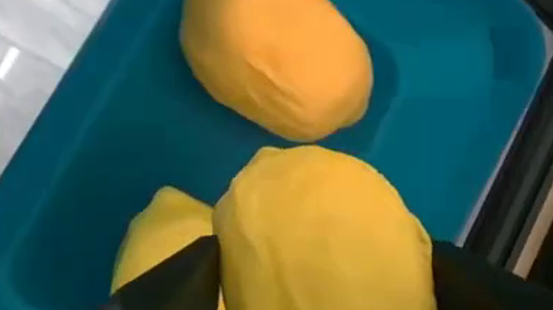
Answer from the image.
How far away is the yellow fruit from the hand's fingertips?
2.1 cm
